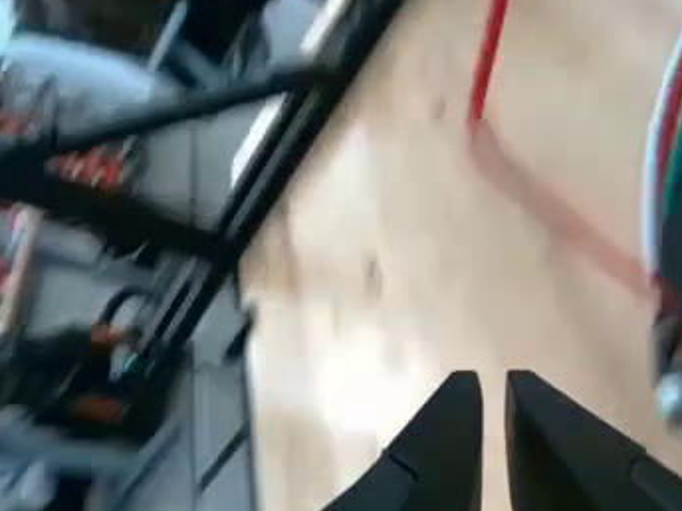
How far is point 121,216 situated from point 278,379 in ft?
0.778

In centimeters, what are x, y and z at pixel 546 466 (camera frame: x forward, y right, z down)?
(8.1, 2.7, 2.8)

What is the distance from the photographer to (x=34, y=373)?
2.517 ft

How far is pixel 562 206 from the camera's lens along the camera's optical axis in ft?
1.014

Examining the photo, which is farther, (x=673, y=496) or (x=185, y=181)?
(x=185, y=181)

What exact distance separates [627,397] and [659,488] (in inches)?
7.96

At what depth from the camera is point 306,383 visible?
484 mm

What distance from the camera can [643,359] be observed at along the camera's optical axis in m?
0.241

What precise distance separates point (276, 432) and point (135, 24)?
2.120 m

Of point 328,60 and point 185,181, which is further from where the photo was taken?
point 185,181

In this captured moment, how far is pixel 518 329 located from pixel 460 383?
0.737 ft

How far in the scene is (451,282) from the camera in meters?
0.370

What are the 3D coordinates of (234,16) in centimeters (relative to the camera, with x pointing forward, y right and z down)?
(228.2, -34.9, -80.8)

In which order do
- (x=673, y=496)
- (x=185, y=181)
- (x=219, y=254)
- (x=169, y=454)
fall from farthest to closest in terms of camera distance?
(x=185, y=181), (x=169, y=454), (x=219, y=254), (x=673, y=496)

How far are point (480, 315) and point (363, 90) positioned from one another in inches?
11.54

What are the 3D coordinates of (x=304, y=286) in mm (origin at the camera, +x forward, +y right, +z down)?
(543, -28, 26)

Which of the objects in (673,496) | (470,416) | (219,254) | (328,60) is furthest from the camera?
(219,254)

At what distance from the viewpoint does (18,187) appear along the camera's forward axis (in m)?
0.605

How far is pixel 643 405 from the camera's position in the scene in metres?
0.234

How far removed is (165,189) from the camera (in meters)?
4.119

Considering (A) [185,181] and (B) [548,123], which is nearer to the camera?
(B) [548,123]

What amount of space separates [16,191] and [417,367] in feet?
1.371

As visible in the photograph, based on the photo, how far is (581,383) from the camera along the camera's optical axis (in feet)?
0.864
